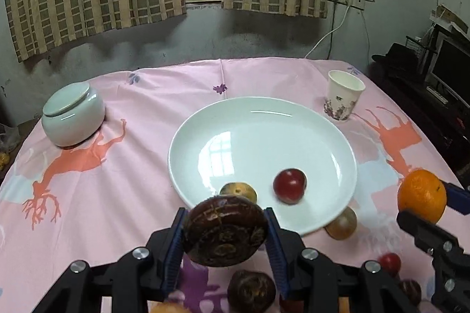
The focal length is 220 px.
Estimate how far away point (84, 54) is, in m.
0.82
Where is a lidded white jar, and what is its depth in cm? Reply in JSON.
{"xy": [73, 119], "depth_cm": 30.7}
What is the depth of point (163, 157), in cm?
31.0
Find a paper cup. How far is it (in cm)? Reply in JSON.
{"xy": [342, 98], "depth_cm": 32.2}
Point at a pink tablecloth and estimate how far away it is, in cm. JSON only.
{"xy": [100, 201], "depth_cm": 25.6}
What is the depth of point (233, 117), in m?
0.35
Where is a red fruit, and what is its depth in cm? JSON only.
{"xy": [290, 186], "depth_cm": 23.0}
